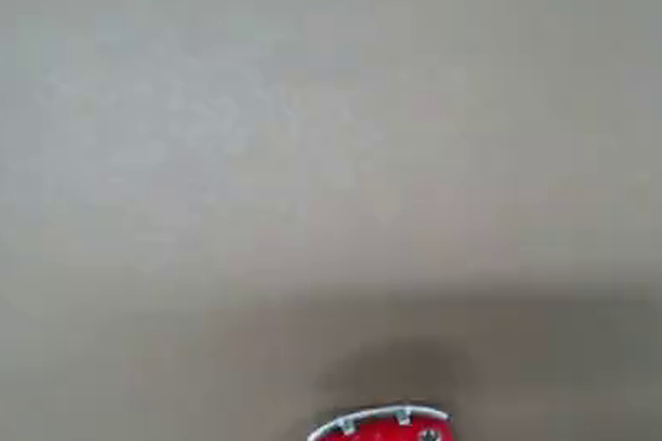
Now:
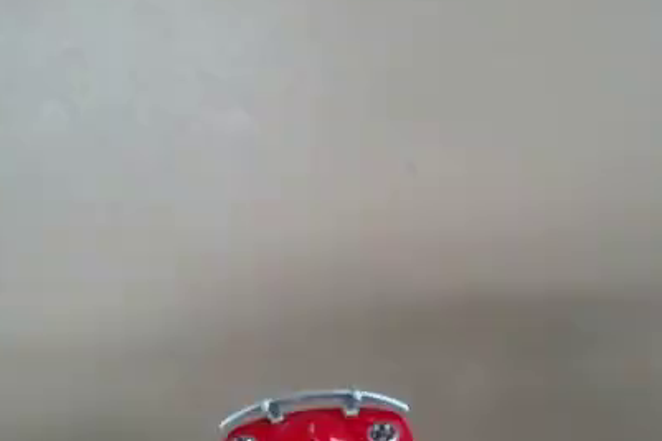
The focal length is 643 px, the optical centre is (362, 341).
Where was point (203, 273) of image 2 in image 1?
out of view
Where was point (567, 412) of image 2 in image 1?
out of view
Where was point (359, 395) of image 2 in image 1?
moved
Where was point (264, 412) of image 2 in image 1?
moved
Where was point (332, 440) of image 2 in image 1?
moved
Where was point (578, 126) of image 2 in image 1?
out of view
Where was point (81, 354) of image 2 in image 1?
out of view
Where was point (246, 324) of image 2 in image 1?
out of view
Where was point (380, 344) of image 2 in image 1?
out of view
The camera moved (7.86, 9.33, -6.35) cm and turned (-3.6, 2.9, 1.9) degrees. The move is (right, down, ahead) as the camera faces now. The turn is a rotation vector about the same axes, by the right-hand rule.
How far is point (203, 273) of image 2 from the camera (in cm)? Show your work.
In image 1: out of view, so can't triangulate
Depth ≈ 28.4 cm
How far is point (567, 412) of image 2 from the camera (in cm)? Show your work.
In image 1: out of view, so can't triangulate
Depth ≈ 30.6 cm
